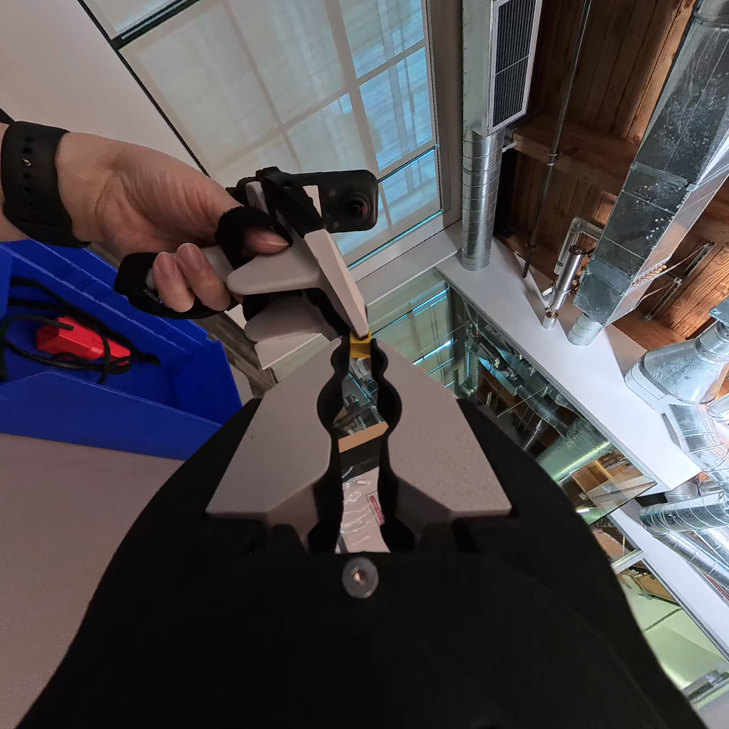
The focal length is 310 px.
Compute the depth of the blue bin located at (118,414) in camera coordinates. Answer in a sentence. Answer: In this image, the depth of the blue bin located at (118,414) is roughly 31.7 cm.
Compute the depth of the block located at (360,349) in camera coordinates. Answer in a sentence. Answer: In this image, the depth of the block located at (360,349) is roughly 15.3 cm.
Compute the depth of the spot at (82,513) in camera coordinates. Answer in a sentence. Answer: In this image, the depth of the spot at (82,513) is roughly 30.4 cm.
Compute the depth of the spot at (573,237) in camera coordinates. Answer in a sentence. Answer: In this image, the depth of the spot at (573,237) is roughly 237.0 cm.
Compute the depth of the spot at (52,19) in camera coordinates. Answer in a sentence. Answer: In this image, the depth of the spot at (52,19) is roughly 157.6 cm.
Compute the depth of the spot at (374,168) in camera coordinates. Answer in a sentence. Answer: In this image, the depth of the spot at (374,168) is roughly 295.4 cm.
